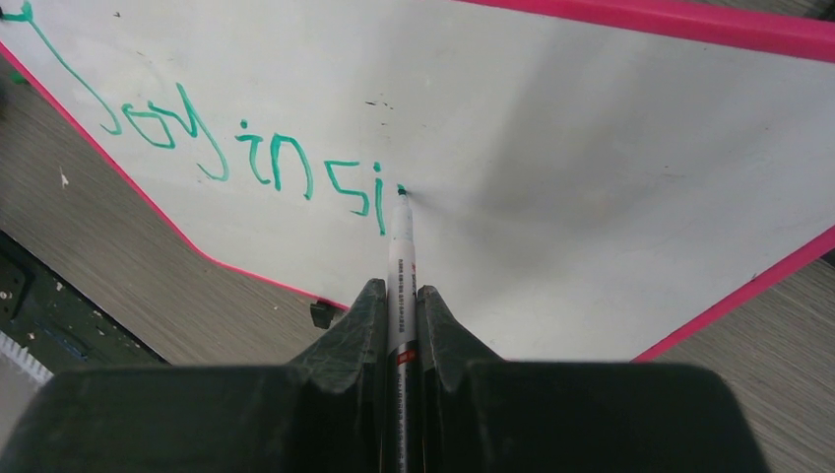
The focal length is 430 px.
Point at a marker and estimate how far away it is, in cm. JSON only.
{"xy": [404, 433], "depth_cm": 9.4}
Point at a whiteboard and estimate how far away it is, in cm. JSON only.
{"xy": [607, 155], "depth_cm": 13.4}
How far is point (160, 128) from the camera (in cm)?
21.6
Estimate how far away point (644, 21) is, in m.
0.10
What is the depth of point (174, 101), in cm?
19.1
